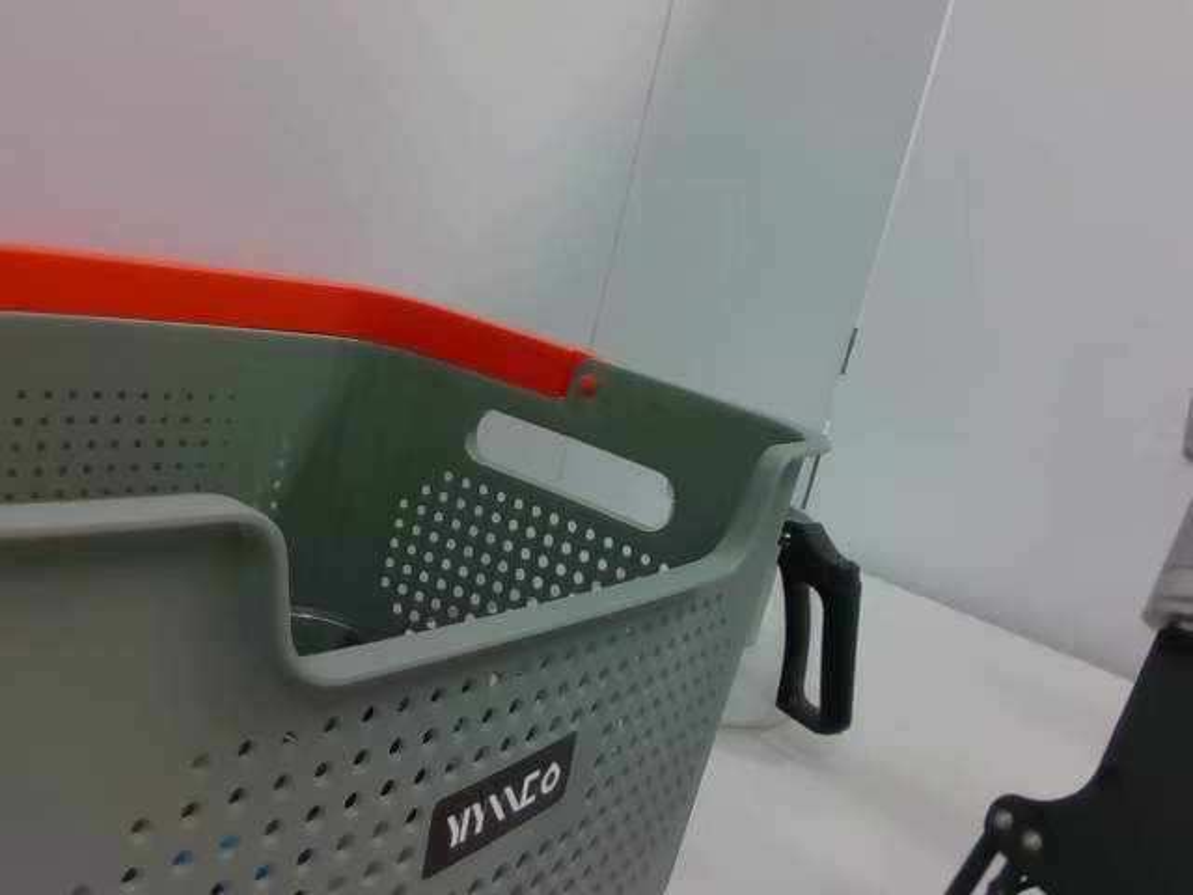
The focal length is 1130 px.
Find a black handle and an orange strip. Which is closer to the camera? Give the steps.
Black handle: pixel (809, 560), depth: about 59.4 cm
Orange strip: pixel (43, 280), depth: about 41.7 cm
Comparison: 41.7 < 59.4
Closer to the camera: orange strip
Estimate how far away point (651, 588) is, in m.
0.318
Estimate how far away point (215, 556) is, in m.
0.193
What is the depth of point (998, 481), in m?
0.958
